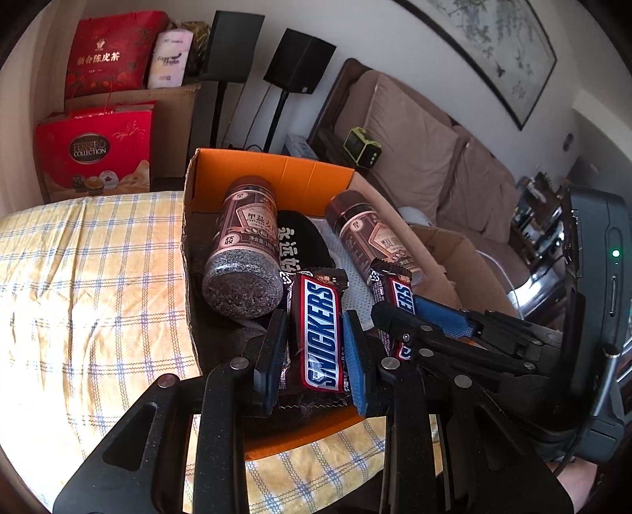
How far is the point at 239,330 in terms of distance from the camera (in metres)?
0.202

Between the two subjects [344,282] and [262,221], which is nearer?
[344,282]

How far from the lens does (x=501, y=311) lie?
0.384 meters

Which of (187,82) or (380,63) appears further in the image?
(380,63)

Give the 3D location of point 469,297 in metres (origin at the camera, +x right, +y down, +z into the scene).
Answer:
(0.341, 0.092, 0.451)

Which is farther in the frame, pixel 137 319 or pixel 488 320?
pixel 137 319

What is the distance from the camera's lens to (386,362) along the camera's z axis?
7.7 centimetres

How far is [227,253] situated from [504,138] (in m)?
2.099

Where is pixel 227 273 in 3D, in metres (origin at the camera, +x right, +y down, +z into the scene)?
(-0.060, 0.013, 0.161)

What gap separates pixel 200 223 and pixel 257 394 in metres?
0.270

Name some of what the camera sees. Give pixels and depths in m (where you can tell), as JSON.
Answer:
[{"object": "yellow checked cloth", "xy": [91, 277]}, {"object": "orange-lined cardboard box", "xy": [273, 174], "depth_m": 0.310}, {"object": "black sock", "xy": [300, 245], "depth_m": 0.281}]

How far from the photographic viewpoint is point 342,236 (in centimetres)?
30.8

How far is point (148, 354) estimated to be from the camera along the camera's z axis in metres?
0.167

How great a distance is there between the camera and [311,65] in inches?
24.82

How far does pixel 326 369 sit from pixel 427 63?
4.414 feet

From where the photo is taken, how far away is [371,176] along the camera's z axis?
679 mm

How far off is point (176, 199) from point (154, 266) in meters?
0.118

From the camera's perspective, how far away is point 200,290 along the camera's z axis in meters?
0.177
